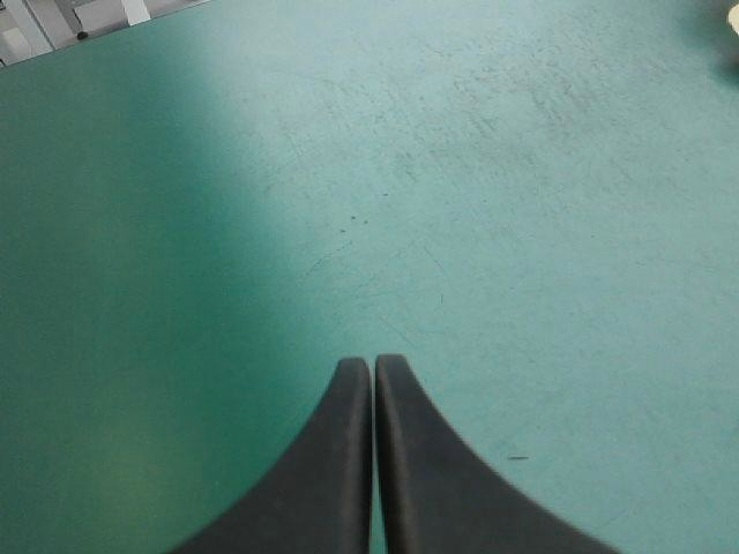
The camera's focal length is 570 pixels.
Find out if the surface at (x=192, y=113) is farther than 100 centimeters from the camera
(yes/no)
No
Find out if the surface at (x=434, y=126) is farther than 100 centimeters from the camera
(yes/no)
No
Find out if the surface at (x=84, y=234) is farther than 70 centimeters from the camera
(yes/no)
No
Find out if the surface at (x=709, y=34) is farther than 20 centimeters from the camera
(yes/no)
Yes
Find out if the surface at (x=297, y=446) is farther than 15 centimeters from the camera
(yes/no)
No
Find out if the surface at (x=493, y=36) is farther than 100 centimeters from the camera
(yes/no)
No
